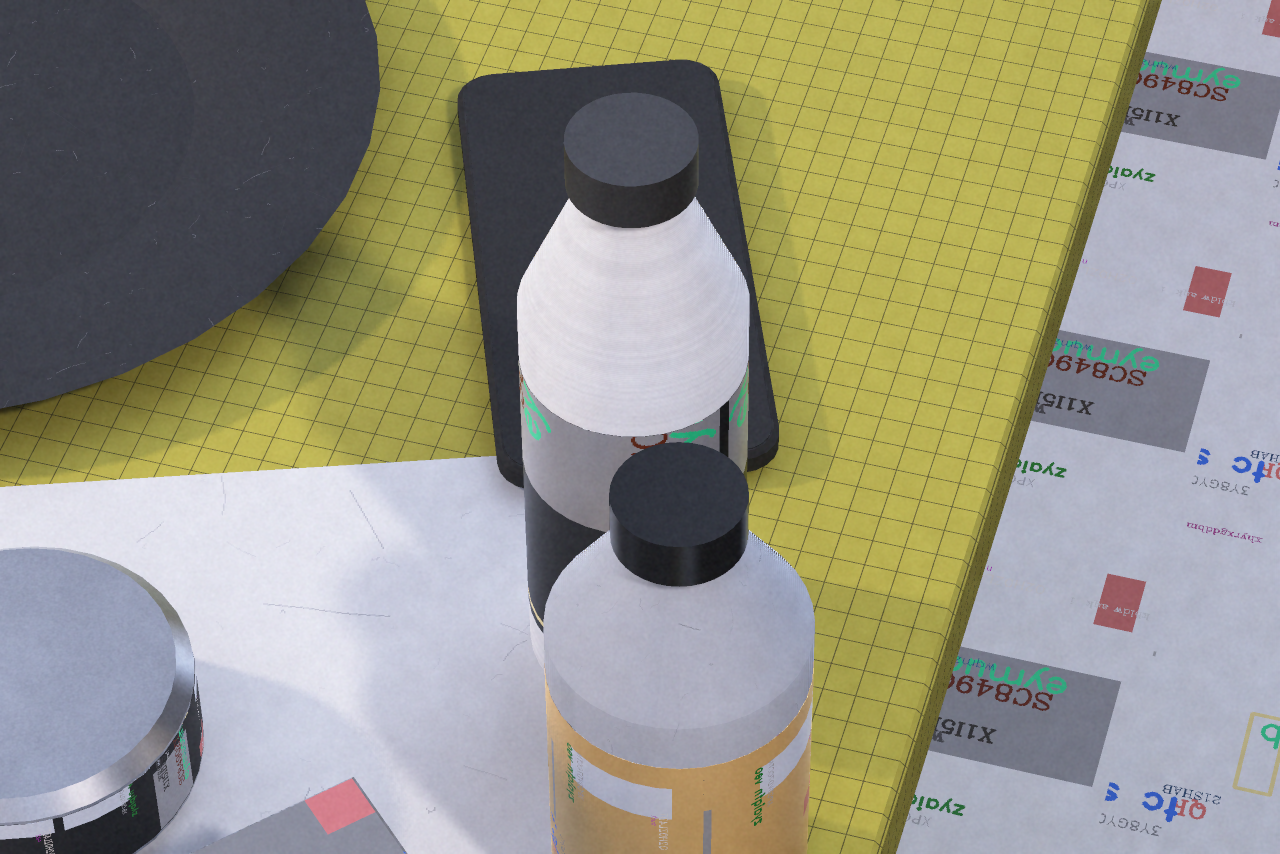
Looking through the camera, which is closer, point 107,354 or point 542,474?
point 542,474

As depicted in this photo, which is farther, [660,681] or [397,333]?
[397,333]

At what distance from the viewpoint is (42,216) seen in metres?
1.162

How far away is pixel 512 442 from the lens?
1.098 metres

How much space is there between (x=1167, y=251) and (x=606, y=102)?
59.73 inches

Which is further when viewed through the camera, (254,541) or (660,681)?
(254,541)

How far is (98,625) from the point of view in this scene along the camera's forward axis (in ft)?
3.356

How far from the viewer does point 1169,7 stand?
2573 mm

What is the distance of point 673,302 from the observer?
0.954 meters

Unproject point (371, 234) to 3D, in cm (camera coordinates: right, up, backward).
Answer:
(-7.4, 5.3, -116.2)

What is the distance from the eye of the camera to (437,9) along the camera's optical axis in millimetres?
1224

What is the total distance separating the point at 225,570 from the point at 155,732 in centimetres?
8.7

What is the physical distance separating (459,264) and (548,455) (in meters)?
0.173

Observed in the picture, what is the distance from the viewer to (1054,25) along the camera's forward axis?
1217 mm

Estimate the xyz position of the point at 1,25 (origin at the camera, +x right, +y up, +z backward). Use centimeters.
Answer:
(-18.3, 11.5, -121.5)

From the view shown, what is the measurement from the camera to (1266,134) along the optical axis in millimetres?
2498

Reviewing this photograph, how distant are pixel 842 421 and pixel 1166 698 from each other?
1.130 m
